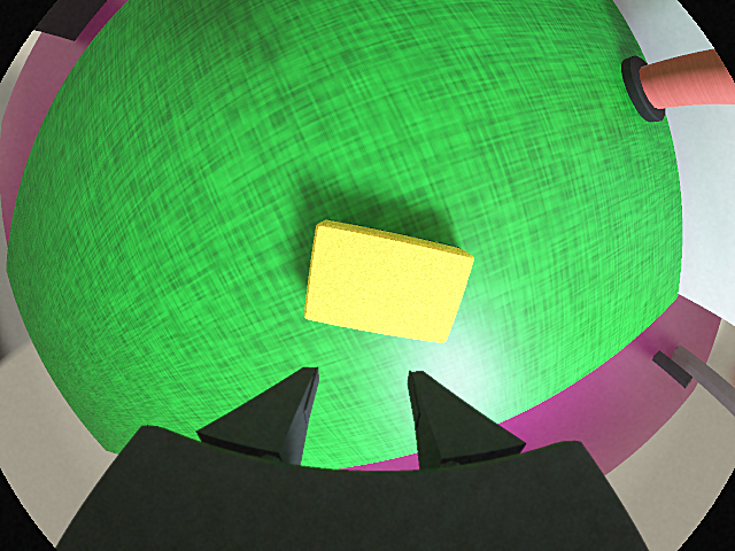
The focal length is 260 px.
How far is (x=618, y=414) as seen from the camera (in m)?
1.264

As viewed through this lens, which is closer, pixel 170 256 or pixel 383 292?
pixel 383 292

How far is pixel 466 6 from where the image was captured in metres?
0.130

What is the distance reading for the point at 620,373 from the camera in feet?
3.597

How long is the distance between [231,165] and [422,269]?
17.6 centimetres

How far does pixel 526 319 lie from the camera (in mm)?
221

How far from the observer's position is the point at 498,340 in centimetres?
22.8

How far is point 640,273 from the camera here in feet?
0.667

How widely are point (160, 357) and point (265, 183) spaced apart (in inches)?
10.59

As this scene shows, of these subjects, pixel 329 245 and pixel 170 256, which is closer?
pixel 329 245

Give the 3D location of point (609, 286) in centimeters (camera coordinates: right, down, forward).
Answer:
(28.5, 1.3, 20.9)

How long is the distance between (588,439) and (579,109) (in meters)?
2.619

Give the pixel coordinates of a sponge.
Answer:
(385, 281)

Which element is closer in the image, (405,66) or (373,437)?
(405,66)

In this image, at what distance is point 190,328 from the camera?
0.232 meters

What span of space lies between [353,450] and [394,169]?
327 millimetres

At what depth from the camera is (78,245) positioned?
0.666 ft

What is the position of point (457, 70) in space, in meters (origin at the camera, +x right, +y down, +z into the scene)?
(0.074, -0.168, 0.155)
